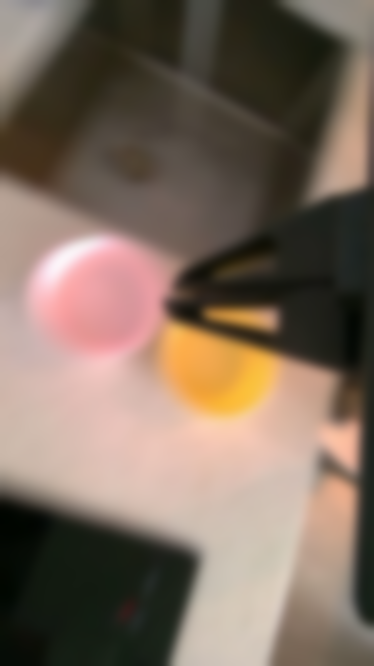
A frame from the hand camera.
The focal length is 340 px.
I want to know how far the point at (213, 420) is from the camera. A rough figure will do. about 38 centimeters
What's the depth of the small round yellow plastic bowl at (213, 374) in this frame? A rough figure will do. about 39 centimeters
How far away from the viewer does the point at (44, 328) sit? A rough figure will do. about 36 centimeters
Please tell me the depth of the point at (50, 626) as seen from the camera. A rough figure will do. about 31 centimeters
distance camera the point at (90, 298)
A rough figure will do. about 38 centimeters
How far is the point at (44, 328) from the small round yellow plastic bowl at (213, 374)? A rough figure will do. about 19 centimeters
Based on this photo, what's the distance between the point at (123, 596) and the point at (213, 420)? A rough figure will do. about 19 centimeters
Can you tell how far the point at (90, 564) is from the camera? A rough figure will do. about 32 centimeters
